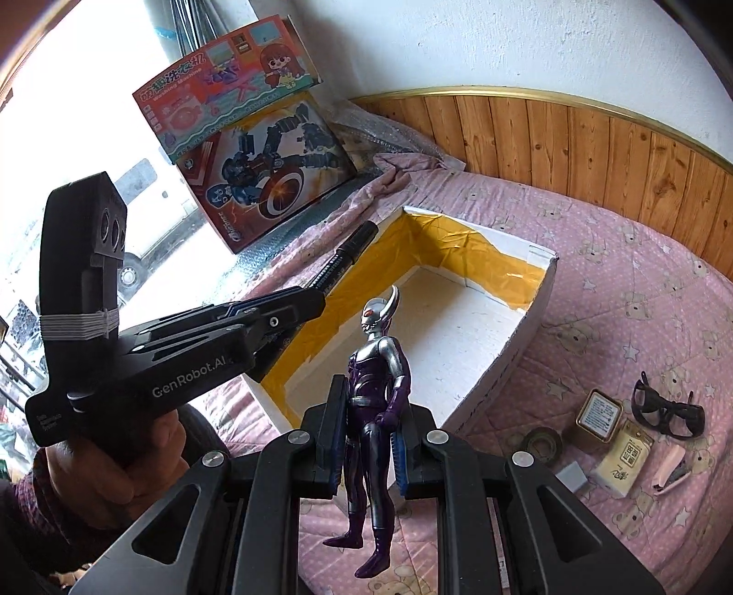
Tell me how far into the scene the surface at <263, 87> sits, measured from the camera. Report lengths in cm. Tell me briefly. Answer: It's 57.1 cm away.
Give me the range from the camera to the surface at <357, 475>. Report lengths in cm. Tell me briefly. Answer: About 9.9 cm from the camera.
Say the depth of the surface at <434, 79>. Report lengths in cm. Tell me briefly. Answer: Roughly 50.0 cm from the viewpoint.
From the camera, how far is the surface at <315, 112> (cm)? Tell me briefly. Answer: The camera is 67.8 cm from the surface at <315, 112>.
